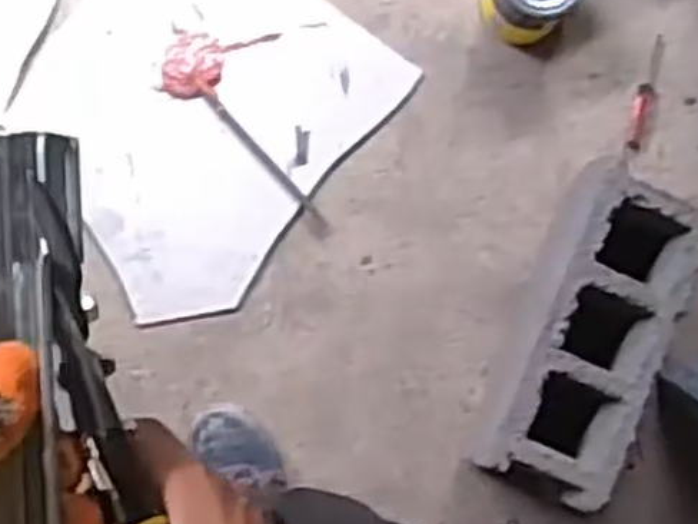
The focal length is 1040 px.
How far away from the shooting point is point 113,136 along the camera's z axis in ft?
4.355

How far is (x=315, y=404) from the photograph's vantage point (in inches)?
52.26

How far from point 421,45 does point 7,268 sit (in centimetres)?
105.4

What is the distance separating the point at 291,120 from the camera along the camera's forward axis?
1338 mm

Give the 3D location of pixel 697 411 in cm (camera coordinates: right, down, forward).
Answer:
(42.4, 18.3, 129.4)

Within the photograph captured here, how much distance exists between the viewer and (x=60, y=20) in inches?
52.38

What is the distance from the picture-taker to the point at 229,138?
133.2 cm

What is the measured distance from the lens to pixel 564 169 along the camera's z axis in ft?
4.493

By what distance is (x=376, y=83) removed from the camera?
1.371m

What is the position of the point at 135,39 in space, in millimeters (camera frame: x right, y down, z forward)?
(-279, -288, 1333)

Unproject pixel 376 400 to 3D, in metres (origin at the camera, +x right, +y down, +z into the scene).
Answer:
(0.033, 0.176, 1.336)

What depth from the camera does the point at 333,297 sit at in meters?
1.331

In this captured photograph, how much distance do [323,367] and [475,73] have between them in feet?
1.399

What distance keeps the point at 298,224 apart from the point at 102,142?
0.899ft

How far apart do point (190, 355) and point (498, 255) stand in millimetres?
415

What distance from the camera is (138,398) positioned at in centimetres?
134.1
